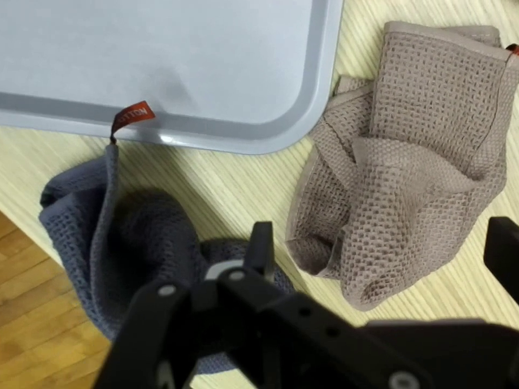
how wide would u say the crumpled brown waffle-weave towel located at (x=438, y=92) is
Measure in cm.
~14.2 centimeters
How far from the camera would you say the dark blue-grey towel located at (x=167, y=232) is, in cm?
~28.9 centimeters
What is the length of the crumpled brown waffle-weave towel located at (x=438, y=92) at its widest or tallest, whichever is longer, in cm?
~21.8 centimeters
